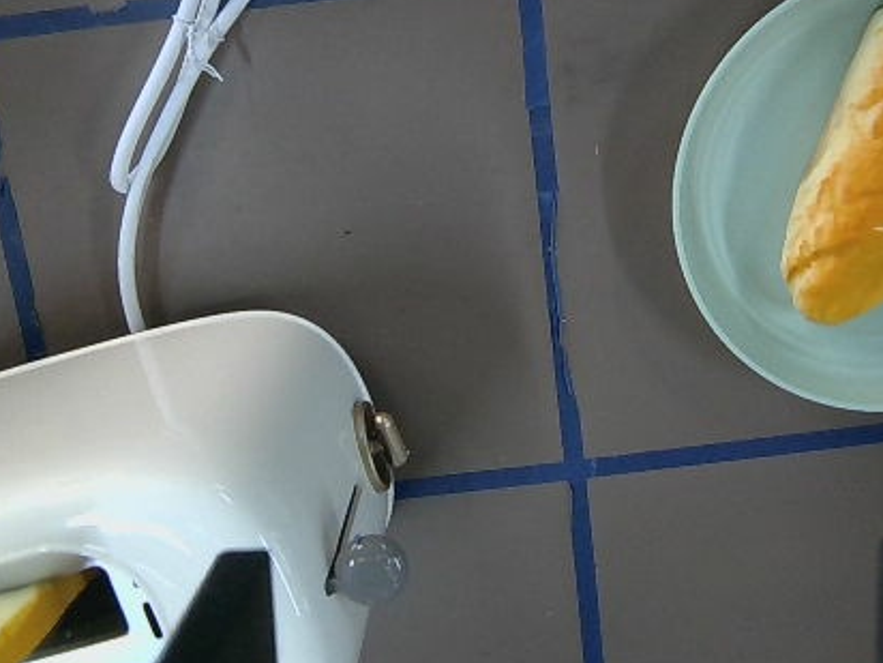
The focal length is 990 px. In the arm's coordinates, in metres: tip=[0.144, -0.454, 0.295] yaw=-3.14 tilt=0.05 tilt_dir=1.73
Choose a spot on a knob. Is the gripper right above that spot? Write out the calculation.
Knob: pixel (371, 567)
Spot straight below the gripper: (518, 237)
Offset right in the picture ≈ -0.054 m
Offset up in the picture ≈ -0.084 m
Picture right, in the arm's axes = (cos(yaw), sin(yaw)) = (cos(-3.14), sin(-3.14)) = (-1.000, -0.002)
Picture up, in the arm's axes = (-sin(yaw), cos(yaw)) = (0.002, -1.000)
Move = offset right × picture right + offset up × picture up = -0.054 × (-1.000, -0.002) + (-0.084) × (0.002, -1.000) = (0.054, 0.084) m
New position = tip + move = (0.144, -0.454) + (0.054, 0.084) = (0.198, -0.370) m
Length of the move = √(0.054² + 0.084²) = 0.100 m
Lined up (within 0.02 m)? 0.100 ≥ 0.02, so no
